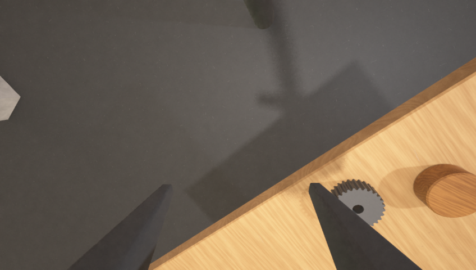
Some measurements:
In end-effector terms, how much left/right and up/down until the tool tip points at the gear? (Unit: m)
right: 0.133; down: 0.066

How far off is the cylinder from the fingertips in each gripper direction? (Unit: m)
right: 0.203; down: 0.043; forward: 0.043

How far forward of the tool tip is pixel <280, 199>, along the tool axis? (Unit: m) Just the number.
0.086

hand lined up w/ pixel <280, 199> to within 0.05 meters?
no

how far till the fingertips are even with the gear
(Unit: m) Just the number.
0.056

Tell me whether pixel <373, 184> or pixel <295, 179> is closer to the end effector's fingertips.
pixel <295, 179>

